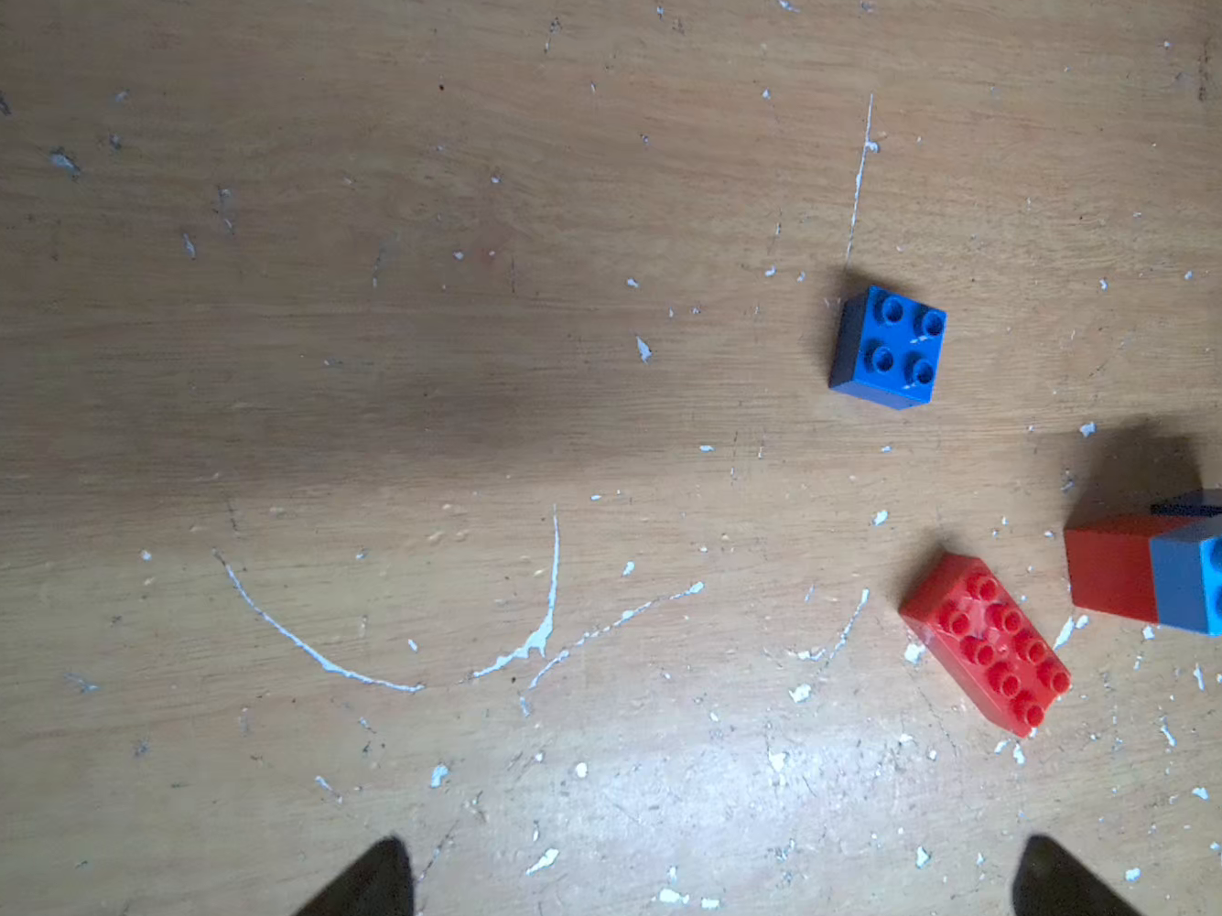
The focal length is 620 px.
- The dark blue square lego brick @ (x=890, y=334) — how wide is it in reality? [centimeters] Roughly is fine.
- About 4 cm, judging by the image.
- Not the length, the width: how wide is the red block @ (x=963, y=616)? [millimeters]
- Roughly 35 mm.
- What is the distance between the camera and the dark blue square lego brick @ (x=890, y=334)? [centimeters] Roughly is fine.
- I'd estimate 22 cm.
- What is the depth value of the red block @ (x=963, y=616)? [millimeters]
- Estimated at 232 mm.
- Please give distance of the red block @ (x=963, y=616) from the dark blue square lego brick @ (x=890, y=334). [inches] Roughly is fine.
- Roughly 4 in in a straight line.
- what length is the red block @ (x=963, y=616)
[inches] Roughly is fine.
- Maybe 3 in.
